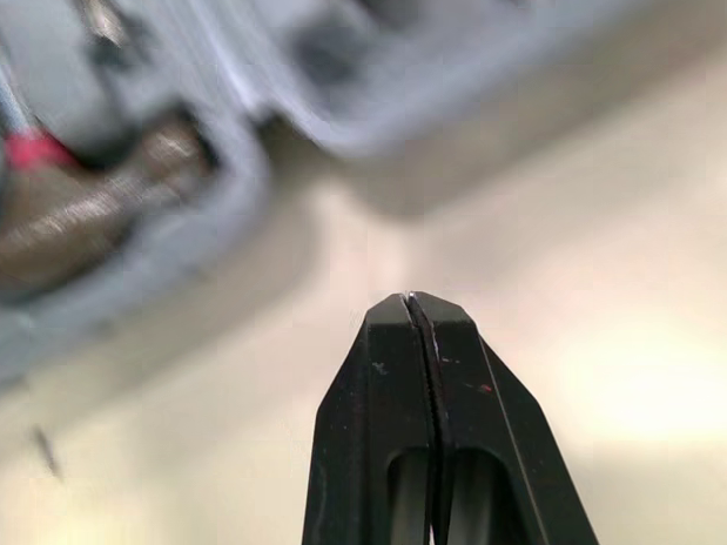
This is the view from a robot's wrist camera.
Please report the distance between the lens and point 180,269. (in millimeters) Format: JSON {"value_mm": 97}
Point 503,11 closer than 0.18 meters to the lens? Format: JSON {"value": true}
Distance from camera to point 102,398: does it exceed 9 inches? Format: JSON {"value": false}
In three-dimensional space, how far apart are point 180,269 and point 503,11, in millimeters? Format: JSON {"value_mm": 82}
